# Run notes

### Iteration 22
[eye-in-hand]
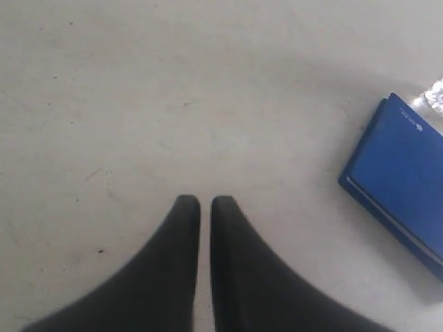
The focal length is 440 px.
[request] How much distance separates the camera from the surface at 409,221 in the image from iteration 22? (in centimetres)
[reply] 39.7

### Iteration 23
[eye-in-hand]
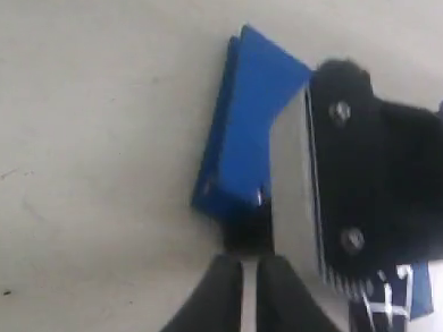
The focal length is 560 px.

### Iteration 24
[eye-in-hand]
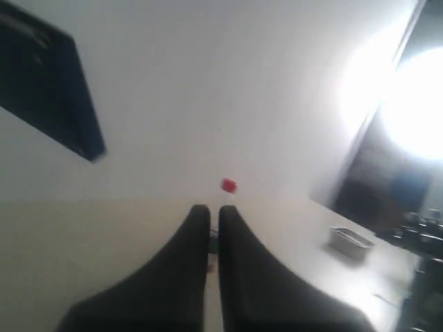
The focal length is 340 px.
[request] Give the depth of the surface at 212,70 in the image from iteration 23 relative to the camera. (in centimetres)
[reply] 36.6
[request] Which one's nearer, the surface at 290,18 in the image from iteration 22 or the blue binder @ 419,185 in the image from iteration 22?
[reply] blue binder @ 419,185 in the image from iteration 22
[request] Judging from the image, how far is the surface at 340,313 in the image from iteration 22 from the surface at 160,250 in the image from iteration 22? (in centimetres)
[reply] 3.6
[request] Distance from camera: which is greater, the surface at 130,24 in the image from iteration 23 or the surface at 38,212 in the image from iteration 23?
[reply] surface at 130,24 in the image from iteration 23
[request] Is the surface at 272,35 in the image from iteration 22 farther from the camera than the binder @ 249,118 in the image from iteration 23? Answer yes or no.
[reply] yes
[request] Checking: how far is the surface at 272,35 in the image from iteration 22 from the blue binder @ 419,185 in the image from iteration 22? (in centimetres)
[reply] 22.1
